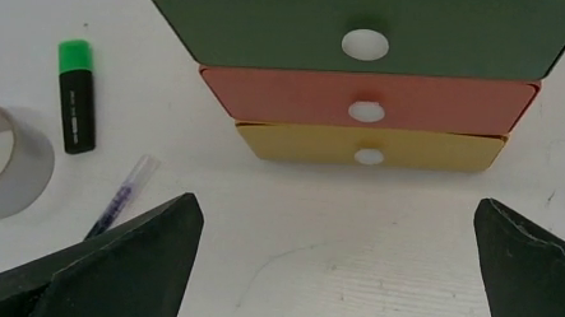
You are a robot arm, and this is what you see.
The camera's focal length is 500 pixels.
(1) gripper aperture needed for the highlighter?
Solution: 2.6cm
(2) Is it the orange drawer seen at (468, 106) or the highlighter that's closer to the camera?
(A) the orange drawer (B) the highlighter
Solution: (A) the orange drawer
(3) Depth of the blue pen from the viewer?
(A) 18.6cm (B) 8.6cm (C) 40.6cm (D) 88.4cm
Solution: (C) 40.6cm
